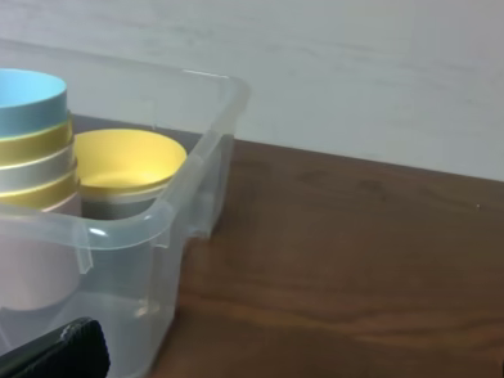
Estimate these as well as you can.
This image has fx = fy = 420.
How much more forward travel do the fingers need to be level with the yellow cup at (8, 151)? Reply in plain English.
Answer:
Measured along the approach axis, the fingertips are short of the yellow cup at (8, 151) by 13.6 cm.
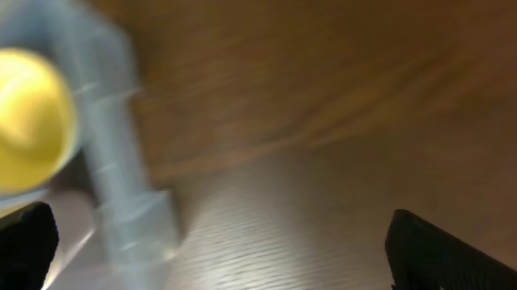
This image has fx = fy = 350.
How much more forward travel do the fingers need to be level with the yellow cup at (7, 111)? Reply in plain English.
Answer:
Measured along the approach axis, the fingertips are short of the yellow cup at (7, 111) by 21.8 cm.
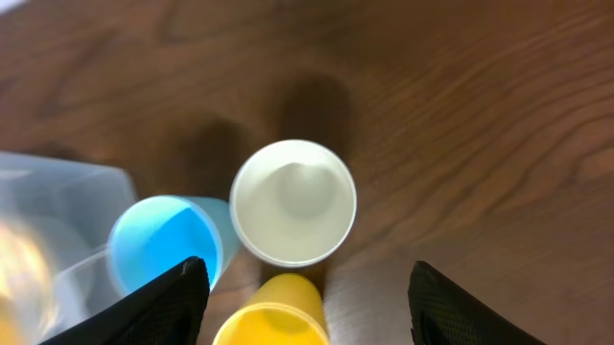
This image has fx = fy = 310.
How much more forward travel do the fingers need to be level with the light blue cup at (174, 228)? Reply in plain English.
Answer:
Measured along the approach axis, the fingertips are short of the light blue cup at (174, 228) by 14.7 cm.
